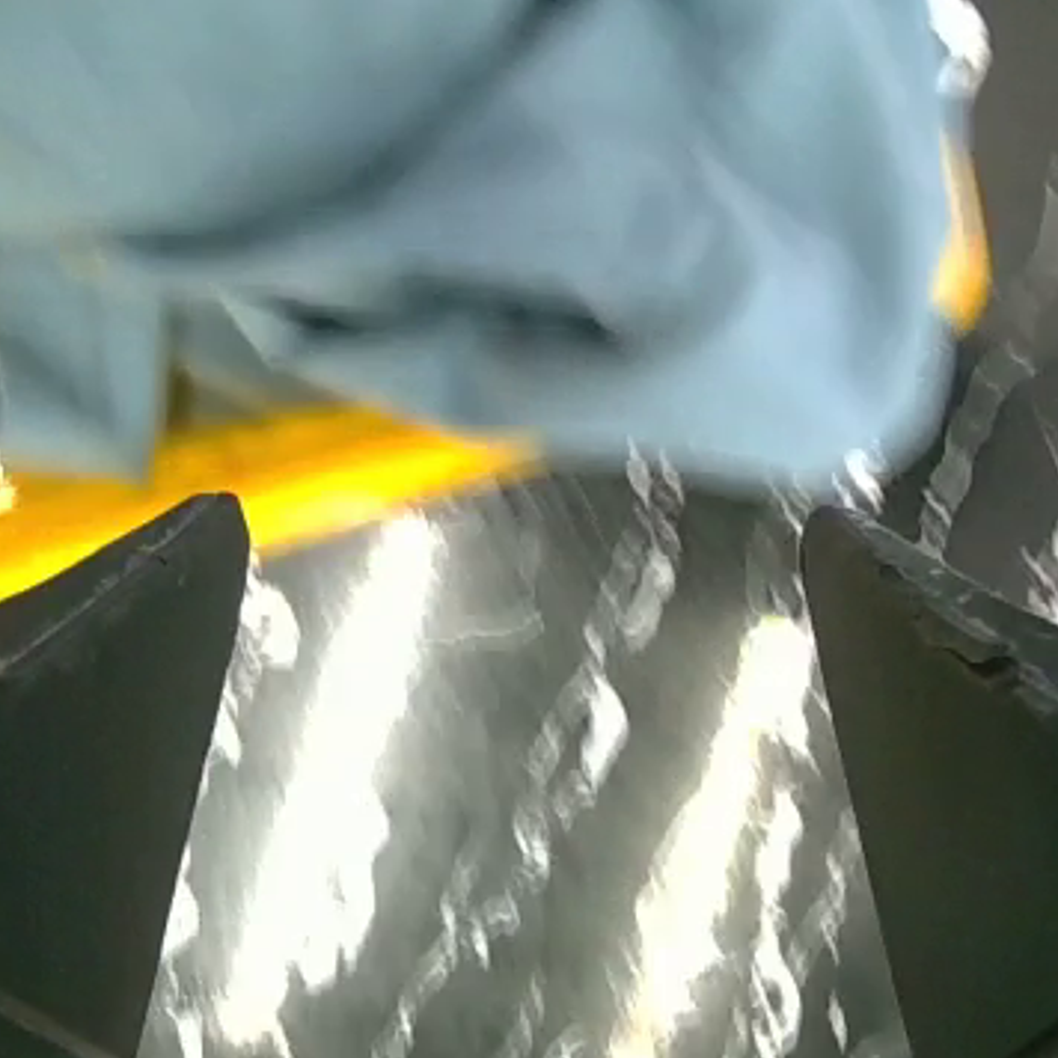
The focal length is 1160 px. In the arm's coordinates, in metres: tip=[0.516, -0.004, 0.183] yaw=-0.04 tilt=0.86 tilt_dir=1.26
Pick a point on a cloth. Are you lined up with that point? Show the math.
Cloth: pixel (432, 43)
Where the gripper would land, going straight down: (385, 458)
Offset right in the picture ~ -0.003 m
Offset up in the picture ~ 0.075 m
Picture right, in the arm's axes = (cos(yaw), sin(yaw)) = (cos(-0.04), sin(-0.04)) = (0.999, -0.040)
Picture up, in the arm's axes = (-sin(yaw), cos(yaw)) = (0.040, 0.999)
Move = offset right * picture right + offset up * picture up = -0.003 * (0.999, -0.040) + 0.075 * (0.040, 0.999) = (0.000, 0.075) m
Goal = tip + move = (0.516, -0.004) + (0.000, 0.075) = (0.516, 0.071) m
Length of the move = sqrt(0.000**2 + 0.075**2) = 0.075 m
Lined up (within 0.02 m)? 0.075 >= 0.02, so no
